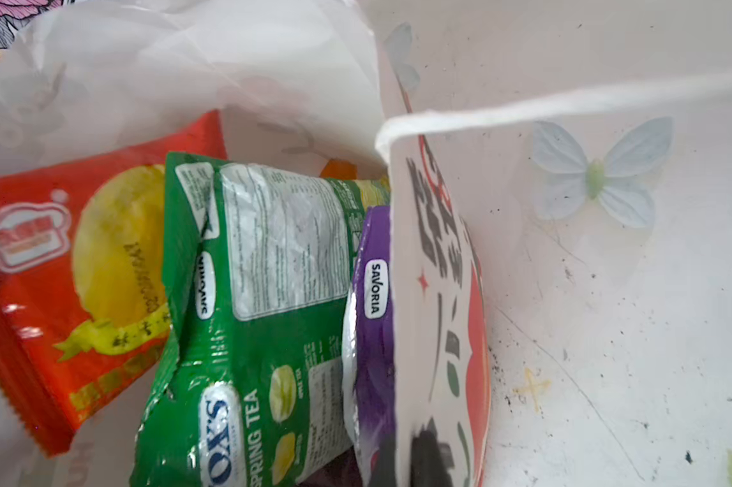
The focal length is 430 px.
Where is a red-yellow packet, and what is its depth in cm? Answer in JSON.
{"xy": [48, 238], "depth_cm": 14.1}
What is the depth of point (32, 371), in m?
0.136
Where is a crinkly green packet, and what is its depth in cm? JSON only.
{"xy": [244, 414], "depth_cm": 14.7}
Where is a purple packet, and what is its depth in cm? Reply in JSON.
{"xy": [367, 312], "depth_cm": 16.8}
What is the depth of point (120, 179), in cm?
15.1
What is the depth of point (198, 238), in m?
0.149
